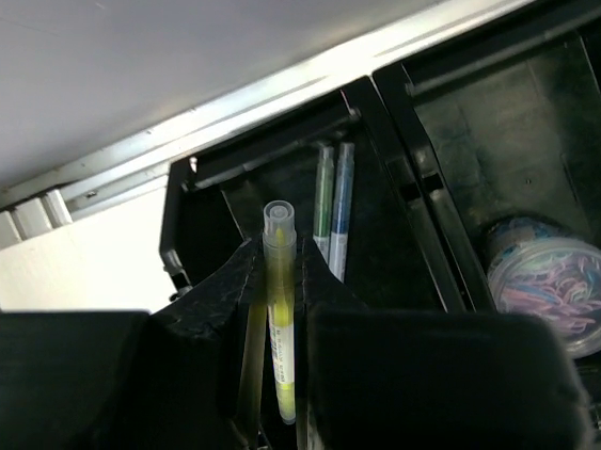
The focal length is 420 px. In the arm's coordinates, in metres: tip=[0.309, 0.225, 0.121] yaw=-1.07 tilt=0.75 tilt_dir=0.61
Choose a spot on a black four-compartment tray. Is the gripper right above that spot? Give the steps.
Black four-compartment tray: at (385, 119)
Where the gripper would land: (309, 200)
Offset right in the picture ~ 0.039 m
Offset up in the picture ~ 0.046 m
Picture right, in the arm's axes = (cos(yaw), sin(yaw)) = (cos(-1.07), sin(-1.07)) = (0.480, -0.877)
Picture up, in the arm's axes = (-sin(yaw), cos(yaw)) = (0.877, 0.480)
Move = offset right * picture right + offset up * picture up = 0.039 * (0.480, -0.877) + 0.046 * (0.877, 0.480) = (0.059, -0.012) m
New position = tip + move = (0.309, 0.225) + (0.059, -0.012) = (0.368, 0.213) m
Length of the move = sqrt(0.059**2 + (-0.012)**2) = 0.060 m
Lined up (within 0.02 m)? 0.060 >= 0.02, so no
